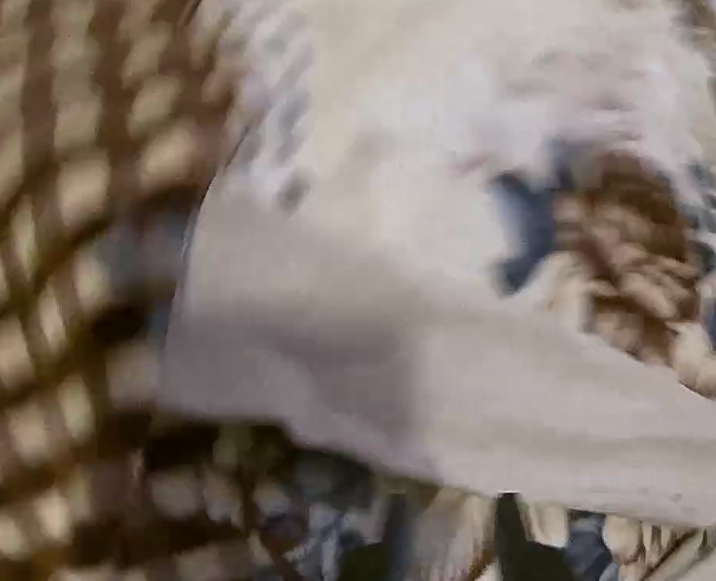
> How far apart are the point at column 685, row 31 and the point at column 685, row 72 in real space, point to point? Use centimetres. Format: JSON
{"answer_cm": 7.4}
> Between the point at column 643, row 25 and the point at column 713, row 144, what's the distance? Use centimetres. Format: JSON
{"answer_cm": 11.4}
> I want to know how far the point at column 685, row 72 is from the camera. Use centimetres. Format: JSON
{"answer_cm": 30.1}
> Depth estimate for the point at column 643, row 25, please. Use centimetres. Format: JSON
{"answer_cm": 28.5}
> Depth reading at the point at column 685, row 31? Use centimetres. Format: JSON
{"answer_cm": 32.4}
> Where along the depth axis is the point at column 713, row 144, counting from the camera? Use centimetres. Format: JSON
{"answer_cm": 30.1}
